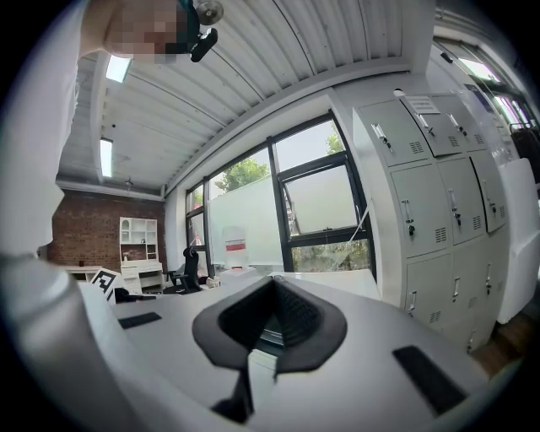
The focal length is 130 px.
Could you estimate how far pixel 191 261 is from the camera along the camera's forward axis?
1943 millimetres

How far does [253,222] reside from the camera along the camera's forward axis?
192.8cm

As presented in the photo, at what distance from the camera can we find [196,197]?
2907 millimetres

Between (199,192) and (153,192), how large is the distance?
6.220 ft

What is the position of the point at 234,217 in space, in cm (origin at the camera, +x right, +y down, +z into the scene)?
(-63.7, 3.8, 214.3)

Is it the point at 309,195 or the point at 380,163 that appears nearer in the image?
the point at 380,163

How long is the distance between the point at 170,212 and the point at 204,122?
2.609 m

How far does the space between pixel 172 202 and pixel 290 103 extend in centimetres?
355.2

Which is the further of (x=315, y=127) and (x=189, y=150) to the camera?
(x=189, y=150)

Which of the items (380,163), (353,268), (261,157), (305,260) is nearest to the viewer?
(380,163)

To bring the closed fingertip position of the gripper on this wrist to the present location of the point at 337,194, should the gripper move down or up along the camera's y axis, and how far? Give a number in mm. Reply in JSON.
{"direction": "up", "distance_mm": 299}

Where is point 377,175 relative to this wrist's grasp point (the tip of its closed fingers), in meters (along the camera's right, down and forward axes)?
(0.621, -0.286, 0.498)

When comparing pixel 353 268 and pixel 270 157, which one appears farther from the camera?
pixel 270 157

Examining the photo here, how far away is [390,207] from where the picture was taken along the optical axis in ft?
1.692

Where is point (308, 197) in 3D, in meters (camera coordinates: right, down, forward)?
(0.468, -0.222, 1.606)

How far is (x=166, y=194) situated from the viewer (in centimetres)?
323.1

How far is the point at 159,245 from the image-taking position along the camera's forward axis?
2964mm

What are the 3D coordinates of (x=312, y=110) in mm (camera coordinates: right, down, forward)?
(527, -1367, 1351)

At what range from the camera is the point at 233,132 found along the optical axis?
1700mm

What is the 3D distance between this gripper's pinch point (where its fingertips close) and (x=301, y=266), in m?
1.592

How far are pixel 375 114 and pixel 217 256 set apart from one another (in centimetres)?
285.7

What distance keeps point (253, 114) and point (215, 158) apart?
103.7 centimetres

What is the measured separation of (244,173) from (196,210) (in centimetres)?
158.4

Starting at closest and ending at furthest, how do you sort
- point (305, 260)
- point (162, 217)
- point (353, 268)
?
point (353, 268)
point (305, 260)
point (162, 217)

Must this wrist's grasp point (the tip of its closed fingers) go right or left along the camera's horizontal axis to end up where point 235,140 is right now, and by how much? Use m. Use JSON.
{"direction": "left", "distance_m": 0.558}

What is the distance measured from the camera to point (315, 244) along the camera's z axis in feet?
4.429

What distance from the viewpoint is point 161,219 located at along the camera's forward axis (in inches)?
125.28
